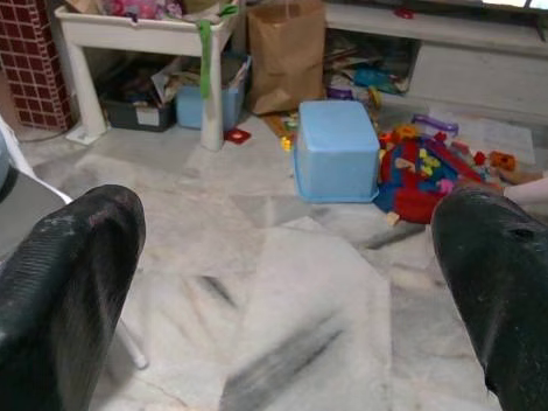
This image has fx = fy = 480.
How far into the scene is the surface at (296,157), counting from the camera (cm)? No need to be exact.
The camera is 145 centimeters from the surface at (296,157).
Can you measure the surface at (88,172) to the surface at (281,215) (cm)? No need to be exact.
Looks like 59 centimeters.
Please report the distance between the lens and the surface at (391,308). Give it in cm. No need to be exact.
About 109 centimeters.
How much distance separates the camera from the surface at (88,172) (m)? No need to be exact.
I'd estimate 1.39 meters.
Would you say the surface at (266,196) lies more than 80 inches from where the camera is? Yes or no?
No.
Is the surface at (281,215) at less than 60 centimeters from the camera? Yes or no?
No.
